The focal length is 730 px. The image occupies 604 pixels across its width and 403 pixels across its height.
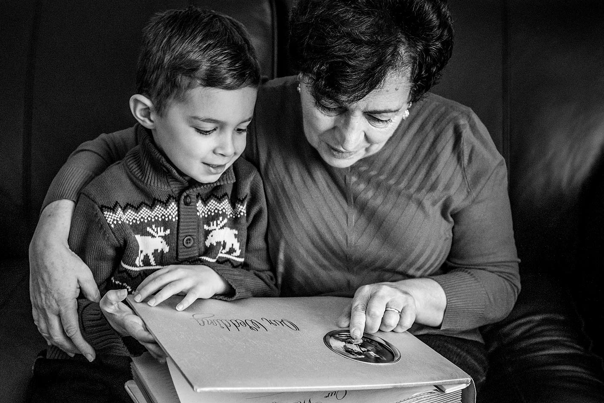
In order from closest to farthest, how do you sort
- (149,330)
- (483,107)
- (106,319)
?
(149,330) → (106,319) → (483,107)

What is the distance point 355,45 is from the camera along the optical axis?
3.38 ft

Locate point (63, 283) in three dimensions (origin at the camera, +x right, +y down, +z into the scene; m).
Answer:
(-0.38, 0.13, 1.15)

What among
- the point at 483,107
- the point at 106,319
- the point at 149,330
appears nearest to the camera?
the point at 149,330

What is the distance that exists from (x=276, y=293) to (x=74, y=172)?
1.38 feet

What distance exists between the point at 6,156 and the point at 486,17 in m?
1.11

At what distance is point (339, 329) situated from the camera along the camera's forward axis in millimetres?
1048

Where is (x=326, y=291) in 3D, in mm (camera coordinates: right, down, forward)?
(45, 164, 1319)

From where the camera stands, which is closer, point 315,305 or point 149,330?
point 149,330

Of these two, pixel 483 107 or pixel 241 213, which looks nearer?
pixel 241 213

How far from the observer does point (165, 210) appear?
4.01 feet

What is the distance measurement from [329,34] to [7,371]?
31.9 inches

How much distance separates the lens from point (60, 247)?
1.19 metres

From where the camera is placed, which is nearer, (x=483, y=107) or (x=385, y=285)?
(x=385, y=285)

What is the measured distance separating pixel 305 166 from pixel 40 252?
481mm

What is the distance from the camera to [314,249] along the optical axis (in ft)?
4.30

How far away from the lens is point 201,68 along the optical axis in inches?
44.2

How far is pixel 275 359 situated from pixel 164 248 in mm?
393

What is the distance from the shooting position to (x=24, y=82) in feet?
5.30

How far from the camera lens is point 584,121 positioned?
1.60 metres

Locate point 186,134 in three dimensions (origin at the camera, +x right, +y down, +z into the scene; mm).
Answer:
(-185, -107, 1161)

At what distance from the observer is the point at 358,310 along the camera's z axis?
1076 mm

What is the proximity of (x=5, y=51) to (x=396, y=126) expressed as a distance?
3.14ft
